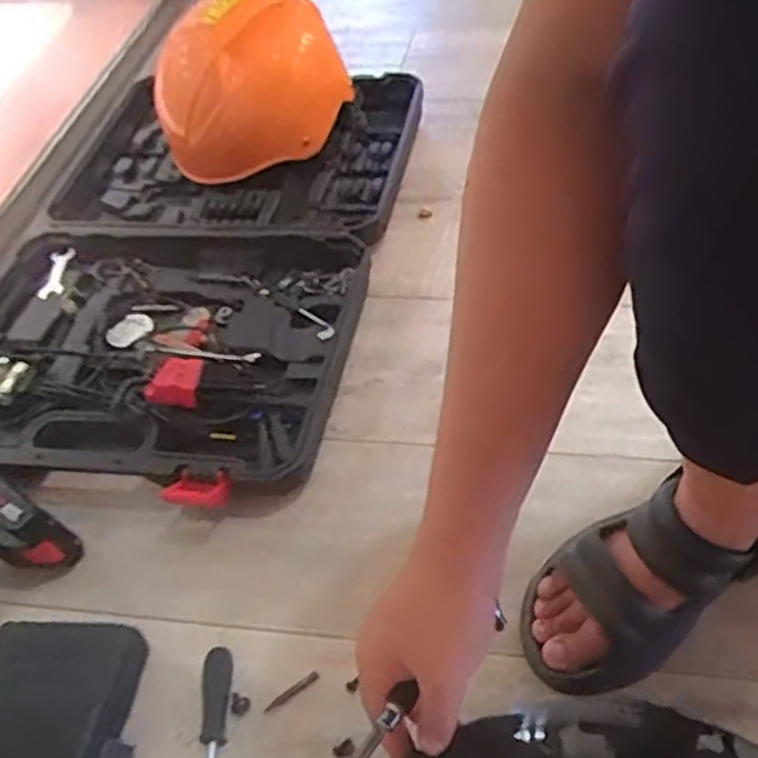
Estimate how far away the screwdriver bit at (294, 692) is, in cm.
59.8
